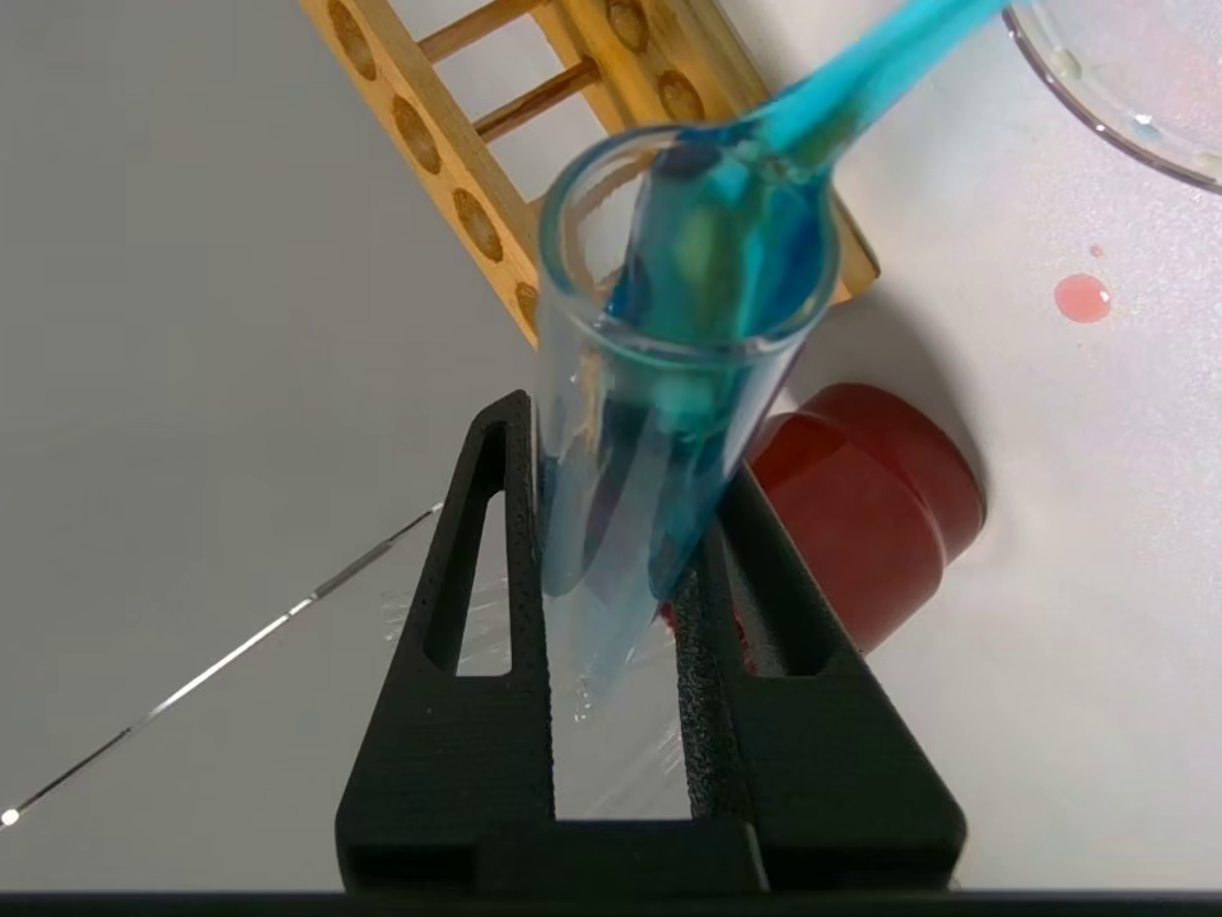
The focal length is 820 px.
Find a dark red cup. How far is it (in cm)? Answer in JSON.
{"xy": [863, 510], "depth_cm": 24.5}
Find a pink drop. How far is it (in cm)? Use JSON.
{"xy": [1081, 296], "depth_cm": 18.9}
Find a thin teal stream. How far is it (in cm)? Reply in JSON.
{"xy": [863, 70], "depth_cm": 19.3}
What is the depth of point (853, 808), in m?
0.068
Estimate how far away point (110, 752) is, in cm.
39.1
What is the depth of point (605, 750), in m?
0.449
